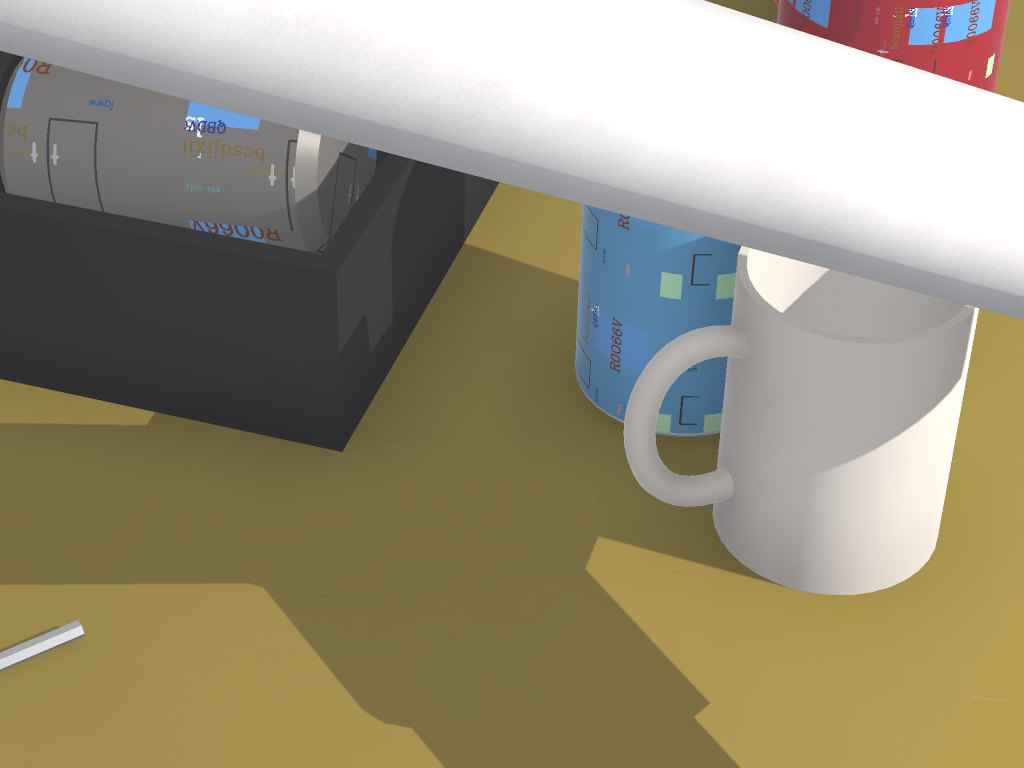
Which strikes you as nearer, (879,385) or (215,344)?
(879,385)

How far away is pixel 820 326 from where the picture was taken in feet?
2.46

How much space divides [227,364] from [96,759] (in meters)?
0.16

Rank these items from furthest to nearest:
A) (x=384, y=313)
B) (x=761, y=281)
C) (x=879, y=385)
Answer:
(x=384, y=313)
(x=761, y=281)
(x=879, y=385)

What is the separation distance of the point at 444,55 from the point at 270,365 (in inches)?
12.32

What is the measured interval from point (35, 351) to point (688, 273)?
23.3 cm

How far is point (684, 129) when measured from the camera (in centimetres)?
49.2

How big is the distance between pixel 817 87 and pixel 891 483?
0.22 meters

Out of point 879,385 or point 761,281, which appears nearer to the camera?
point 879,385

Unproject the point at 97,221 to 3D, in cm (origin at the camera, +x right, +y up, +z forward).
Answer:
(-13.8, 5.4, 75.3)

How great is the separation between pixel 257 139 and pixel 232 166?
1.3 centimetres

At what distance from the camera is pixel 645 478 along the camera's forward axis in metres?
0.71

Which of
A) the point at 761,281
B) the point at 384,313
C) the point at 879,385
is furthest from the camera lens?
the point at 384,313

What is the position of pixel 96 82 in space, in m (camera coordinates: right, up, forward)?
(-0.150, 0.109, 0.814)

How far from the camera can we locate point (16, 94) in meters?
0.82

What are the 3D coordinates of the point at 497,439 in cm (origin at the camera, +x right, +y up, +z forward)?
(-0.5, -1.9, 78.5)

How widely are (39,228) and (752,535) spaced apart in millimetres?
259

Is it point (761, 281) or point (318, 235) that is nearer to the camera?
point (761, 281)

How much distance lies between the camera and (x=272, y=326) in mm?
754

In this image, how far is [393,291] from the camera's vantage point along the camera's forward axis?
800 mm

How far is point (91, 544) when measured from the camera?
73.7 centimetres

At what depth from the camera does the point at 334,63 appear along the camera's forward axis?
18.00 inches

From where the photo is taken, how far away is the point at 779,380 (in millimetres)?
685
